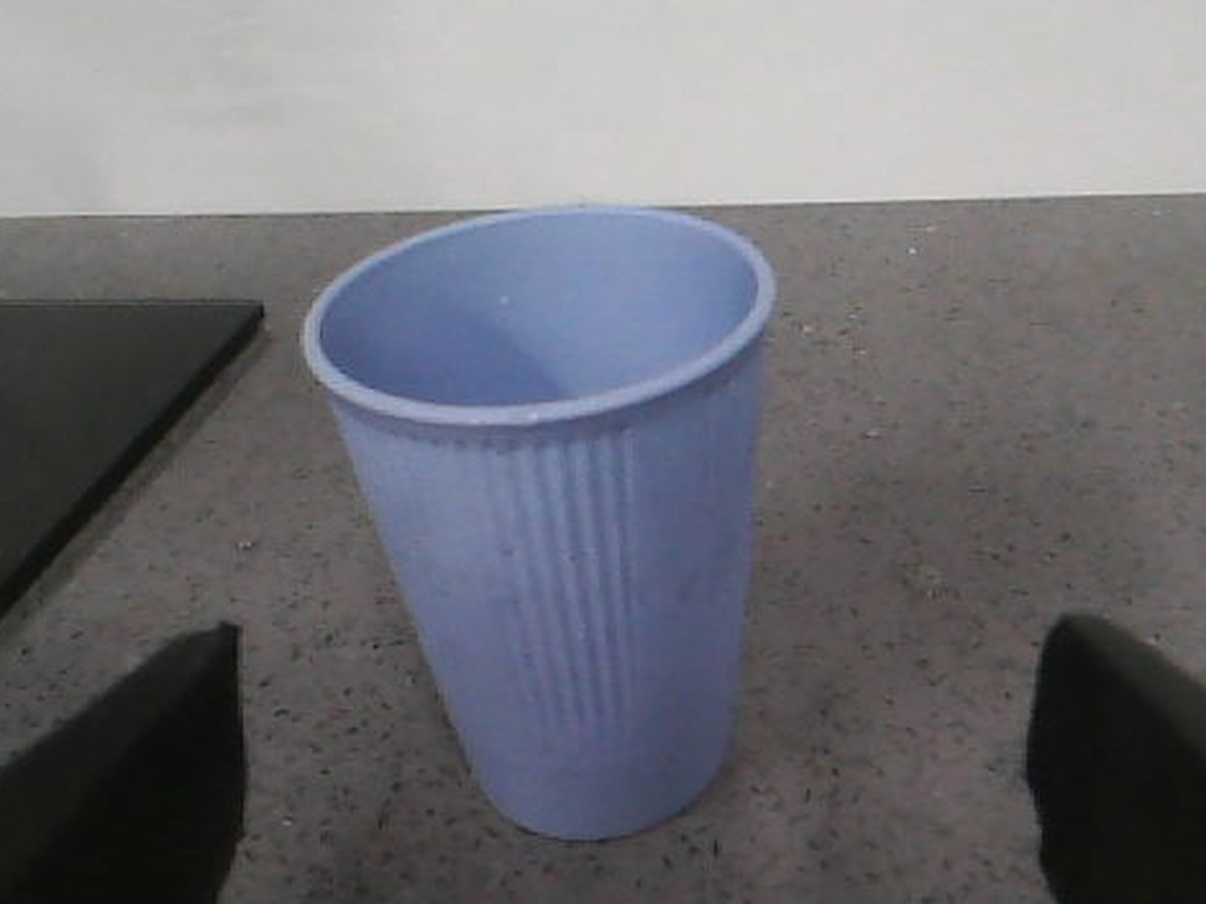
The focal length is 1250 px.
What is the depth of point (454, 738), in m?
0.28
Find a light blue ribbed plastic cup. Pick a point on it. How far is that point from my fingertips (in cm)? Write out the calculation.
Where the fingertips would meet: pixel (657, 713), depth ≈ 11.7 cm
Light blue ribbed plastic cup: pixel (541, 375), depth ≈ 26.6 cm
Ahead = object depth − fingertip depth = 26.6 − 11.7 = 14.9 cm
Right of the fingertips ≈ -2.4 cm
Down from the fingertips ≈ -3.1 cm
Distance = √(ahead² + right² + down²) = √(14.9² + (-2.4)² + (-3.1)²) = 15.4 cm
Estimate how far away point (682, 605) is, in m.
0.22
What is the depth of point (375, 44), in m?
0.52
